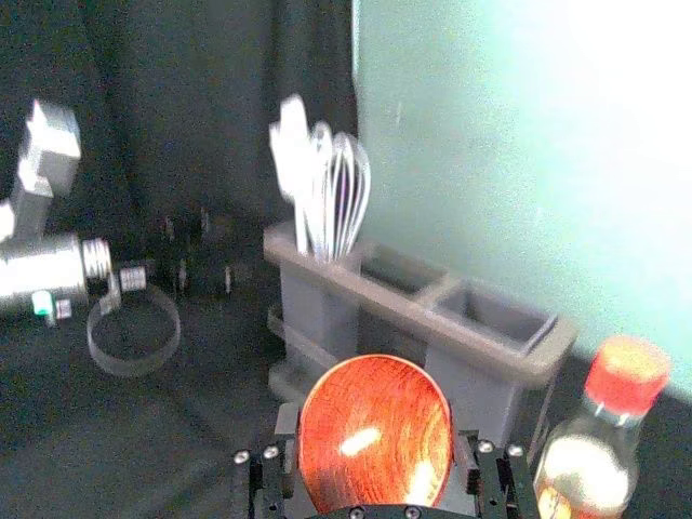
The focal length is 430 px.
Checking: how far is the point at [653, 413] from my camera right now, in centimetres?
40.4 cm.
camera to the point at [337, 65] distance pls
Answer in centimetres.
86.6 cm.
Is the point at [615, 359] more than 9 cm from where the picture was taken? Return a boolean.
True
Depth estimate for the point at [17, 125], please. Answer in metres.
0.645 m.
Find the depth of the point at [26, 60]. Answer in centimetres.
62.3 cm.
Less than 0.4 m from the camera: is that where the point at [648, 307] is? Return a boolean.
False
